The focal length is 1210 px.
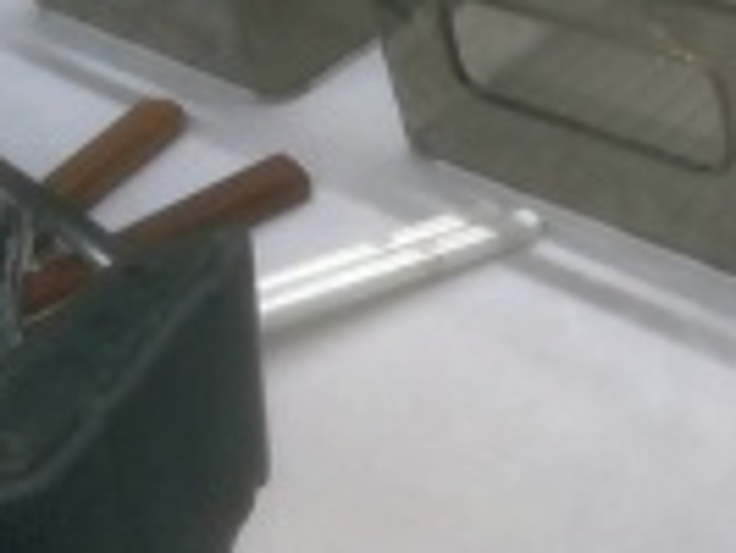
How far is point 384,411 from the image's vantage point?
0.278 m

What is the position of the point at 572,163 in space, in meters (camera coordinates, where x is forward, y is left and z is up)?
(0.300, -0.052, 0.029)

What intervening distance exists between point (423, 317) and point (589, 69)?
0.103 meters

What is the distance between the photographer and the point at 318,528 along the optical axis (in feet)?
0.846

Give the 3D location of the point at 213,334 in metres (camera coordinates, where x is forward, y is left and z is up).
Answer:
(0.088, 0.010, -0.004)

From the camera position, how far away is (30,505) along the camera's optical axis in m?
0.065

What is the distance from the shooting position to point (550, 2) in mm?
267

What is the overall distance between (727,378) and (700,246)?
38 millimetres

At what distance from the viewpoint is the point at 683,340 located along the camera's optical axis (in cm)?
27.2

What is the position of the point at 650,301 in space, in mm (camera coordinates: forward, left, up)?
(284, -68, -6)

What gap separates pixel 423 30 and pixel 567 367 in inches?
3.85

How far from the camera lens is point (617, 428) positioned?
10.13 inches

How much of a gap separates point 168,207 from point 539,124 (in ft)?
0.387

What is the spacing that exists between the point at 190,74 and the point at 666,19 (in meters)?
0.211

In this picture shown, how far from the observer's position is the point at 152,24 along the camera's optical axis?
1.379 ft

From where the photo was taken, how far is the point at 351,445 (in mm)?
273

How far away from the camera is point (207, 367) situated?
0.086 metres
